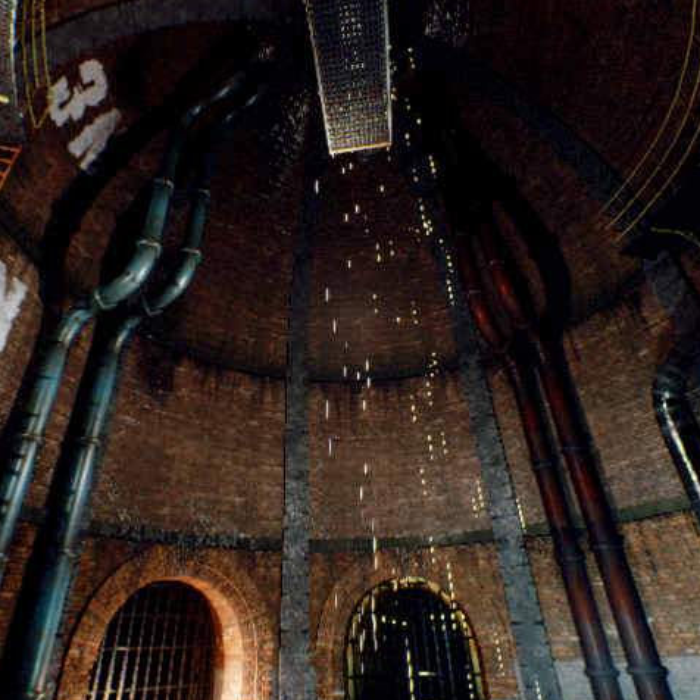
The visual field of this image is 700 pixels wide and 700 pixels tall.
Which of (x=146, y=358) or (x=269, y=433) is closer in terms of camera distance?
(x=146, y=358)

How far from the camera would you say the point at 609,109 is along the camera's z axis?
1177 cm

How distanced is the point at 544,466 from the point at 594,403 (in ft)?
6.62

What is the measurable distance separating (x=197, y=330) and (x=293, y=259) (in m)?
4.22

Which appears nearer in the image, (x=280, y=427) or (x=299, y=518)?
(x=299, y=518)

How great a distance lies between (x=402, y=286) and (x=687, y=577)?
10.5 metres

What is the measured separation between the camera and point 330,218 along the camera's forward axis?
1628cm

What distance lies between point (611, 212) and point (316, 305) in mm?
8904

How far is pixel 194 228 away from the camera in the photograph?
11471 mm

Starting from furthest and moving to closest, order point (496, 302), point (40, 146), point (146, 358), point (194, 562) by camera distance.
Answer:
point (496, 302) → point (146, 358) → point (194, 562) → point (40, 146)

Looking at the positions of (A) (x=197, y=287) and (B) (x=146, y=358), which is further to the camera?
(A) (x=197, y=287)

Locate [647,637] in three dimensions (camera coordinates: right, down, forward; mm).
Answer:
(5663, 5494, 9396)

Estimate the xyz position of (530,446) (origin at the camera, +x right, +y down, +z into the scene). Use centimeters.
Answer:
(454, 244, 1223)

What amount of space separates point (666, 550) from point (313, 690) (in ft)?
26.9

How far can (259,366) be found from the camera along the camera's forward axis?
14561 millimetres

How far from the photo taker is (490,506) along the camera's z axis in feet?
40.6

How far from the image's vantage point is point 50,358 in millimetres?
9300

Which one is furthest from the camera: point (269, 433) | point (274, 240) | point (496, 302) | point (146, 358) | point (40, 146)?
point (274, 240)

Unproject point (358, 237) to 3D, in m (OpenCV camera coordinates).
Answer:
(0.24, -3.95, 16.48)

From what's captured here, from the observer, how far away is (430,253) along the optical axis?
16022mm

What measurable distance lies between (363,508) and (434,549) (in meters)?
2.10

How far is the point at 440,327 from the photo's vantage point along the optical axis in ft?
51.0

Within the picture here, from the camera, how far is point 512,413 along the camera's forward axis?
13287mm
